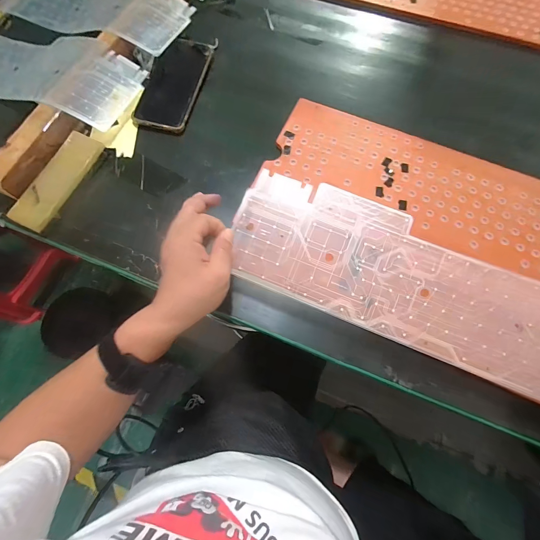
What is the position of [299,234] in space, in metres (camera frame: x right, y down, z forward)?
(0.033, -0.039, 0.330)

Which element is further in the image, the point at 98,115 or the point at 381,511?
the point at 381,511

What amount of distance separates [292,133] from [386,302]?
0.860 feet

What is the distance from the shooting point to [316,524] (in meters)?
0.298

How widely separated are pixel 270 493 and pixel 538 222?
44.2 cm

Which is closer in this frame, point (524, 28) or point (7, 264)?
point (524, 28)

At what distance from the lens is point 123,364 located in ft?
0.912

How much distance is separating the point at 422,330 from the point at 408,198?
17.3cm

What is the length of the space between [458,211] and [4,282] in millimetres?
1913

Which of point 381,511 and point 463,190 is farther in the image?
point 381,511

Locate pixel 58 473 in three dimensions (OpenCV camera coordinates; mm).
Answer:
(-160, 155, 229)

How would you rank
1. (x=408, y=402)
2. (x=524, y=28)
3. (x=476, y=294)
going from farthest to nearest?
(x=408, y=402) → (x=524, y=28) → (x=476, y=294)

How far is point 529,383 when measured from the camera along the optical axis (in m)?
0.294

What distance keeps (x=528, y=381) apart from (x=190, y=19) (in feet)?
2.152

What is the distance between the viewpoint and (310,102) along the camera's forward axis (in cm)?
43.6

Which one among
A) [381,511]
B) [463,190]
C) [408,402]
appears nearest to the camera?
[463,190]

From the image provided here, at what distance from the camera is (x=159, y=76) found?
442 millimetres

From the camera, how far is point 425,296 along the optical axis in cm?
31.6

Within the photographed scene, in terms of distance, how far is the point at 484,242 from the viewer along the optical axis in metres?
0.369

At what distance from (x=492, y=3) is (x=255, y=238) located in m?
0.583

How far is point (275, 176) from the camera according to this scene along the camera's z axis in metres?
0.339

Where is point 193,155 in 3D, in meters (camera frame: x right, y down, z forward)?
(-0.106, -0.159, 0.418)

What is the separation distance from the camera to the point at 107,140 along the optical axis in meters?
0.418
